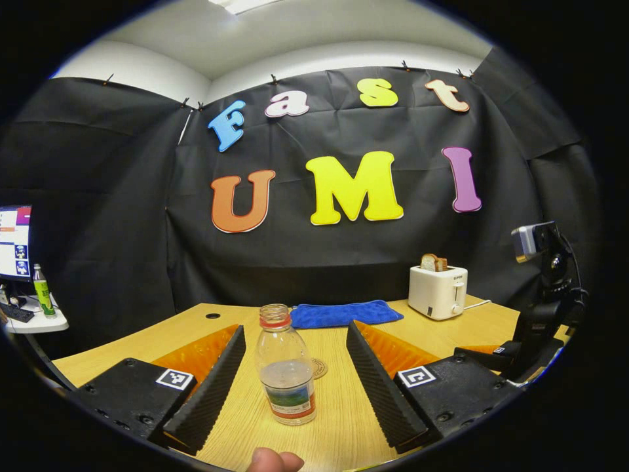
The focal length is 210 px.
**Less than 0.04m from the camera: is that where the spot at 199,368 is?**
no

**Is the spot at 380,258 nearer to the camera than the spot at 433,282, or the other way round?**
the spot at 433,282

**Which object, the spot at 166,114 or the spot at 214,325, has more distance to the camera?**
the spot at 166,114

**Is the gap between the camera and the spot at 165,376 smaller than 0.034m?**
no

